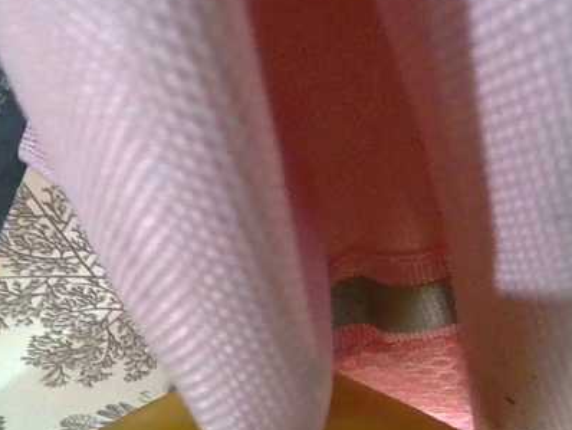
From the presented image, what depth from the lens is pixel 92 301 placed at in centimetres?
16.9

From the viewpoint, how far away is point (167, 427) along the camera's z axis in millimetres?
72

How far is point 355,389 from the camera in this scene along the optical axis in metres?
0.080

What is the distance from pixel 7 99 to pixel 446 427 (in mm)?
102

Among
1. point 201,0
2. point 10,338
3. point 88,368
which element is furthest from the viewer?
point 88,368

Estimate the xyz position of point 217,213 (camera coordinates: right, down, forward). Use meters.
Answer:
(-0.006, 0.000, 0.050)

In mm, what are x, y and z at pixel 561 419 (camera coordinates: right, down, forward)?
(36, 27, 76)

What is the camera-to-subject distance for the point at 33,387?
173 millimetres

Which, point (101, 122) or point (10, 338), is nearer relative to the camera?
point (101, 122)

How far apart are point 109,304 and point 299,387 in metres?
0.125

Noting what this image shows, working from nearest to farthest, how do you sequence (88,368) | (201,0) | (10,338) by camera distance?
(201,0) < (10,338) < (88,368)

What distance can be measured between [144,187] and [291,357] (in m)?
0.024

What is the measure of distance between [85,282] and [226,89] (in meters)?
0.133

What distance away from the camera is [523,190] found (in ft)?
0.194

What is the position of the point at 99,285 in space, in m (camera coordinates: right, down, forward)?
(-0.056, 0.021, 0.167)

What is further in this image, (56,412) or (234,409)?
(56,412)

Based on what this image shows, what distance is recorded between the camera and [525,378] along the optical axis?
0.074m

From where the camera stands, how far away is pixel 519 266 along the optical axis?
0.065 metres

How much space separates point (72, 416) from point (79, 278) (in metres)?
0.056

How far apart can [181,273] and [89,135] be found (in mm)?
15

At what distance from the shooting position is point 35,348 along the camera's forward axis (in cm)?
16.6

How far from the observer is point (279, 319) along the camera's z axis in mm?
56

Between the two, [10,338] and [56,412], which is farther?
[56,412]
